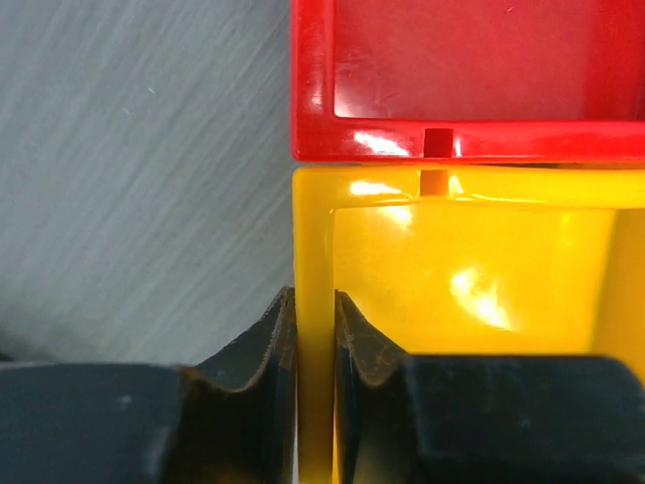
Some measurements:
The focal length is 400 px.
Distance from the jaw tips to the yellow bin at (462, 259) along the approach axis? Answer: Approximately 28 millimetres.
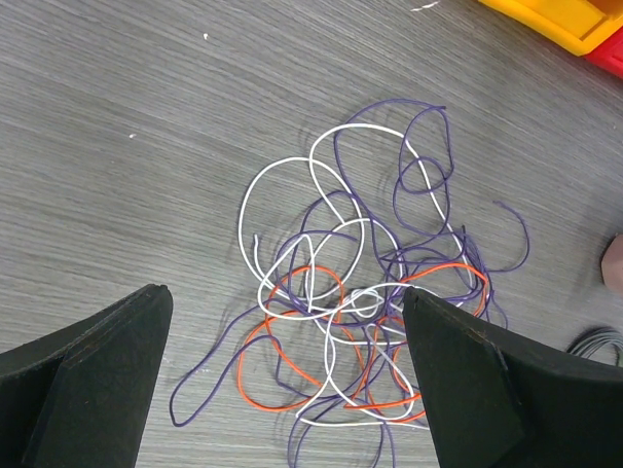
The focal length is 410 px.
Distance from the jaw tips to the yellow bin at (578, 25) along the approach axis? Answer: Approximately 224 millimetres.
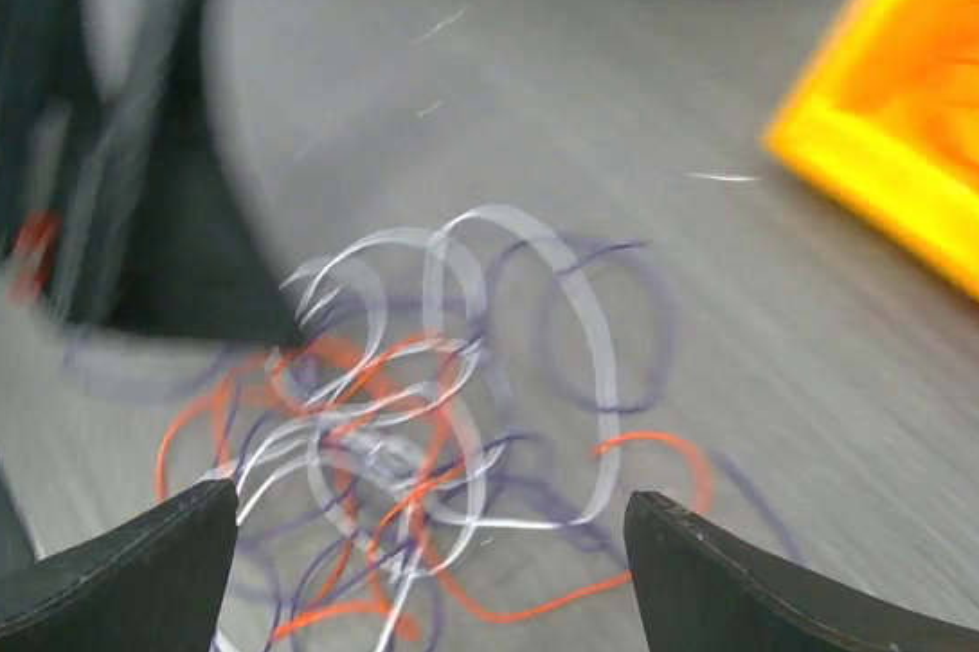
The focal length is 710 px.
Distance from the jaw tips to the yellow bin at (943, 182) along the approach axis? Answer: Approximately 171 millimetres.
